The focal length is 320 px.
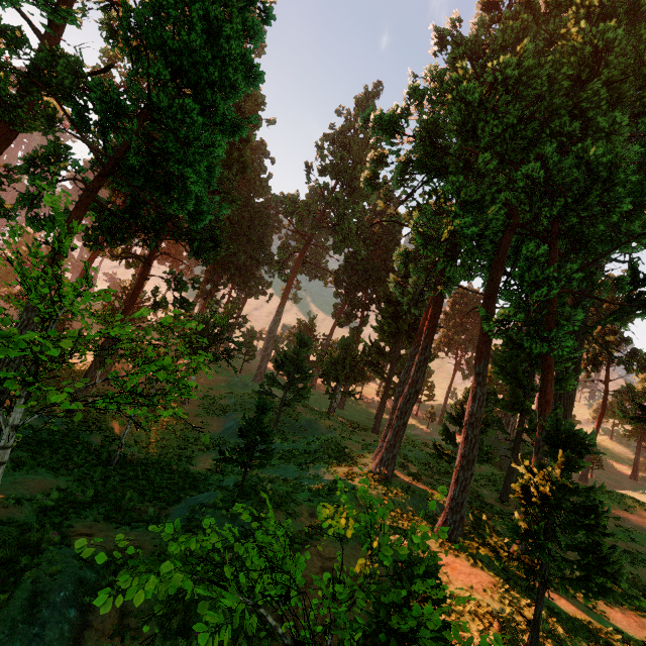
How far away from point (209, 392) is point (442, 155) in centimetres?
3122

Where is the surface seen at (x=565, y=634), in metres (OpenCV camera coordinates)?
(7.22, 9.26, 9.61)

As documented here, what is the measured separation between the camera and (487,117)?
15.0 metres

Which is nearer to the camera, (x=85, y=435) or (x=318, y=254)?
(x=85, y=435)

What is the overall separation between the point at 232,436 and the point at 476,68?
2957 centimetres

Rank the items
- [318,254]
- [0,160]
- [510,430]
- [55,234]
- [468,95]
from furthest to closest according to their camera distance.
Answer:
[0,160]
[318,254]
[510,430]
[468,95]
[55,234]

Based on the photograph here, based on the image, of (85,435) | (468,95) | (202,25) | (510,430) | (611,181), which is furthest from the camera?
(510,430)

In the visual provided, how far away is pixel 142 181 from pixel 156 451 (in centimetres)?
1793

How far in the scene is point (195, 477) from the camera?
53.9 feet

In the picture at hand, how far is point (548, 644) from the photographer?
9.01 meters

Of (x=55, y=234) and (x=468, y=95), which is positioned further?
(x=468, y=95)

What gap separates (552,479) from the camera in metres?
8.38

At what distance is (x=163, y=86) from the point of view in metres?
14.3

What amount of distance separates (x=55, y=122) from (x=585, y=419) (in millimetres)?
88919

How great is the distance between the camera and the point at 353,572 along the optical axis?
4.54m

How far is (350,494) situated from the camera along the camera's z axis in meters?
14.4

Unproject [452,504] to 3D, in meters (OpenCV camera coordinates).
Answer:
(5.39, 7.52, 13.41)

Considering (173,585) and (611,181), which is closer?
(173,585)

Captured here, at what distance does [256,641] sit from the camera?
282 inches

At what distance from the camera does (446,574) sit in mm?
10969

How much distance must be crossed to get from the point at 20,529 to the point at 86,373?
54.6ft

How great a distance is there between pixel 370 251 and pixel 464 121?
32.0m

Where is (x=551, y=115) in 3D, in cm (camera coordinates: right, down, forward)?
(996, -904, 1408)
